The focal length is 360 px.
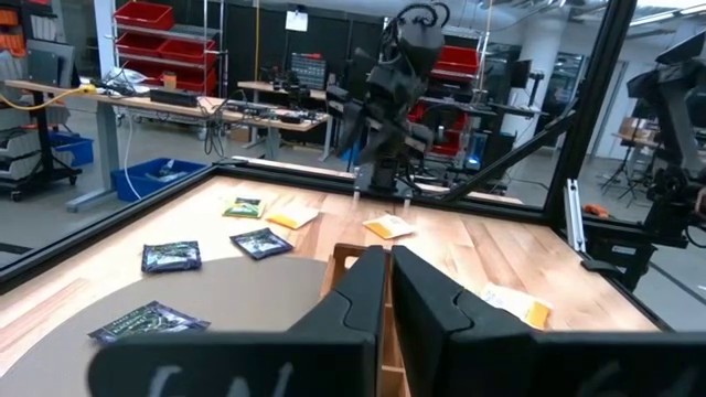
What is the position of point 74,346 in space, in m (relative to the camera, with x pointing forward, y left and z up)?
(0.296, 0.236, -0.122)

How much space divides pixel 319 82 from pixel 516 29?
100.30 inches

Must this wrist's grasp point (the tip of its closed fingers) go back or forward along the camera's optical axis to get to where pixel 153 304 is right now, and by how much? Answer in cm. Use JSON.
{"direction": "forward", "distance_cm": 24.4}

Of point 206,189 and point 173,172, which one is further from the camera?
point 173,172

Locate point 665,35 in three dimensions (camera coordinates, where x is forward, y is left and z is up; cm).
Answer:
(428.1, -374.7, 200.6)

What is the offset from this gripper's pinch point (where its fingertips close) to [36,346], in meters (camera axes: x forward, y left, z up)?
(0.182, 0.273, -0.100)

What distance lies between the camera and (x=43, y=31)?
2.19 meters

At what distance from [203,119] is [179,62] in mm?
2658

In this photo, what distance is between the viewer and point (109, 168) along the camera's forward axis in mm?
2593

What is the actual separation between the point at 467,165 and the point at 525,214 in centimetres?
314.8

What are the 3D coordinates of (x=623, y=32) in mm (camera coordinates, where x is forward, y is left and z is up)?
(623, -472, 298)

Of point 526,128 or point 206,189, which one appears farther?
point 526,128

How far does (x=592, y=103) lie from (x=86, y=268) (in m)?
0.83

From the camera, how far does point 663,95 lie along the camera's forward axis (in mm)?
724

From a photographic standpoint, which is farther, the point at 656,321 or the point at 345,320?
the point at 656,321

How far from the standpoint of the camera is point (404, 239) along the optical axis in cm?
59.4

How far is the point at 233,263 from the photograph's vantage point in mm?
456

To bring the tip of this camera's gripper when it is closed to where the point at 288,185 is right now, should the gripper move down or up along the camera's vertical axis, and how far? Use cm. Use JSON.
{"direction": "up", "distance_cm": 5.3}

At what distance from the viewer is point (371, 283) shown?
3.07 inches

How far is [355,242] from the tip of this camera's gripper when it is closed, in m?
0.45

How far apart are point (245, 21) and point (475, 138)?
3.11 m

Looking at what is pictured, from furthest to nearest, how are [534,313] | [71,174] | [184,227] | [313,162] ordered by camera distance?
[313,162] > [71,174] > [184,227] > [534,313]

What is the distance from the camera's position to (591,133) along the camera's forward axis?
67.7 cm

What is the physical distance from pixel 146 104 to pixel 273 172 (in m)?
1.64

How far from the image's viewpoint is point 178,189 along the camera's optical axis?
63.6 cm

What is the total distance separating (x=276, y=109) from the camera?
2245 mm

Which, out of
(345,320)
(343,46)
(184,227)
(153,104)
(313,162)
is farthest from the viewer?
(343,46)
